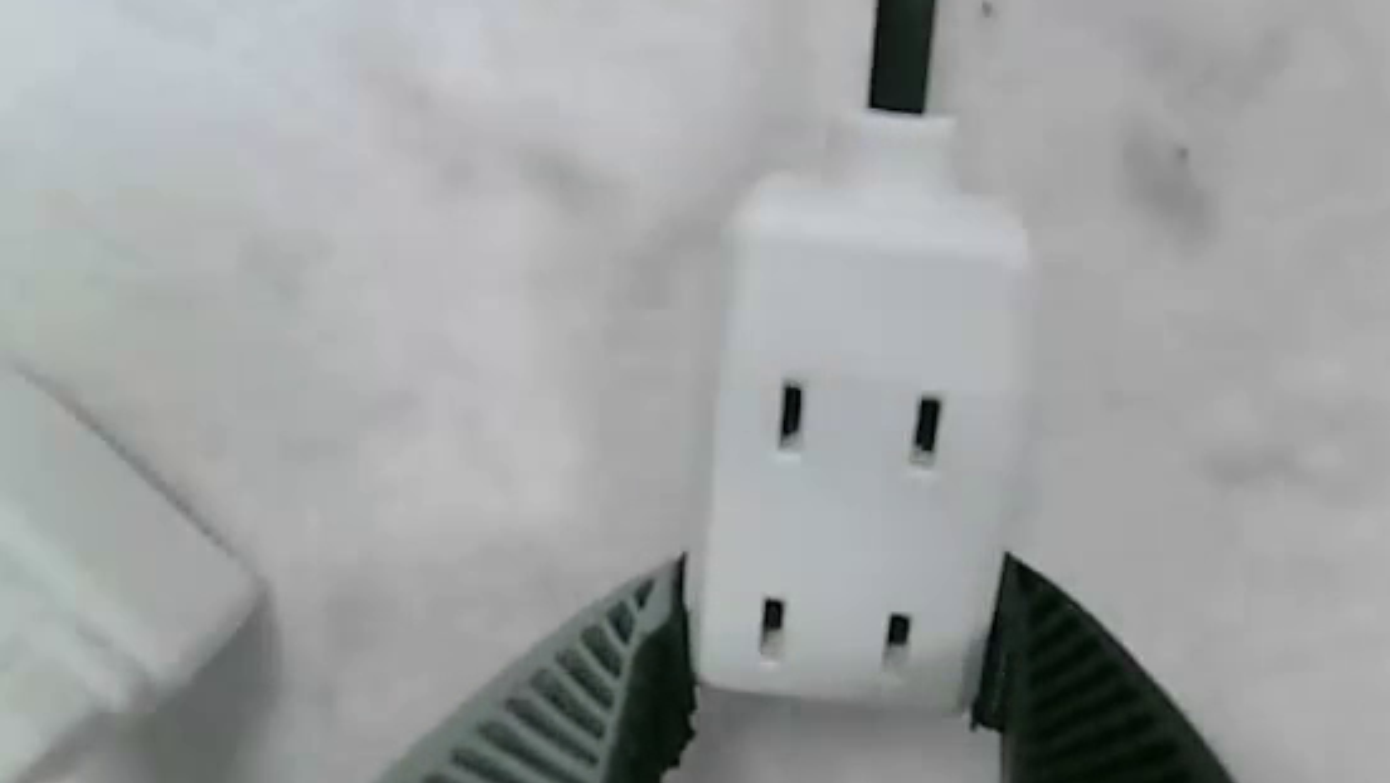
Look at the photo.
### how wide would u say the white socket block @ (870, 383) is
26 mm

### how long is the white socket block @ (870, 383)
53 mm

